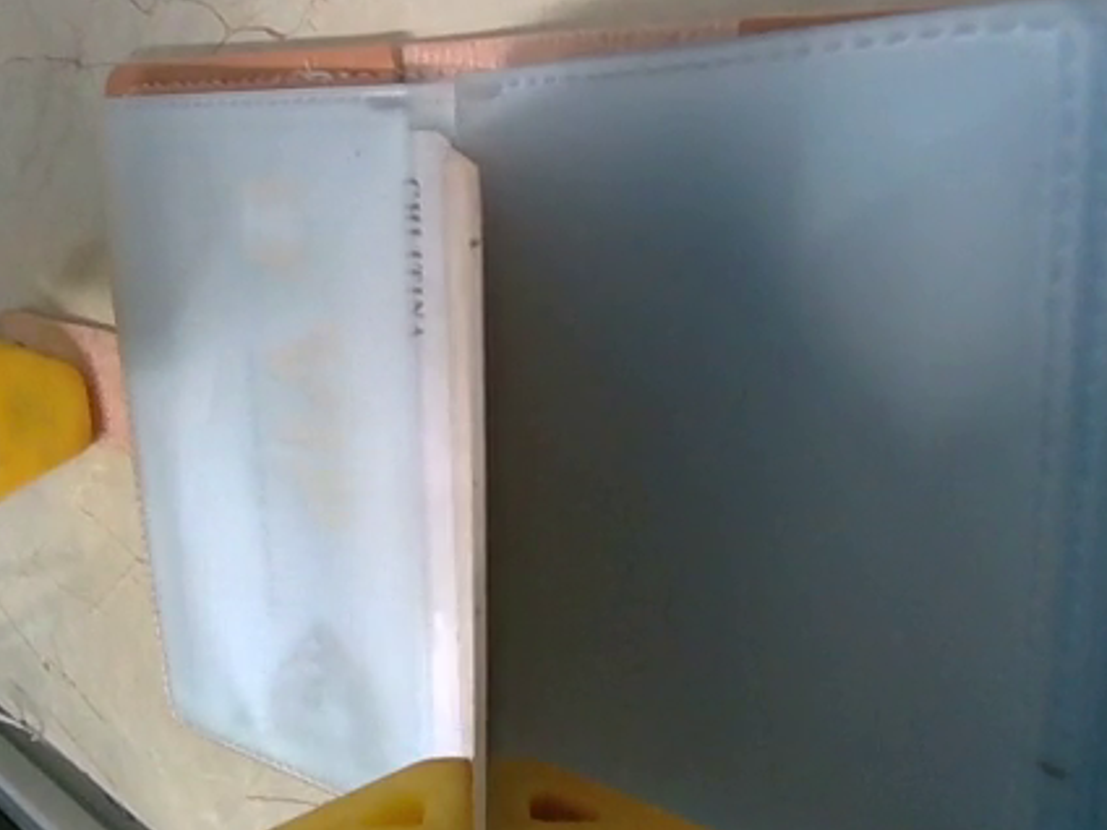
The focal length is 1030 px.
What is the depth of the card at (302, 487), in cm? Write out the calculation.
Actual span ≈ 9.1 cm
Edge pixels: (294, 102), (309, 777)
Apparent span = √((309 - 294)² + (777 - 102)²) = 675 px
Depth = focal length × actual span / apparent span = 1030 × 9.1 / 675 = 13.9 cm
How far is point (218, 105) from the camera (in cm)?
12.5
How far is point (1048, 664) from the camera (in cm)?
7.3
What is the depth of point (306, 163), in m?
0.12
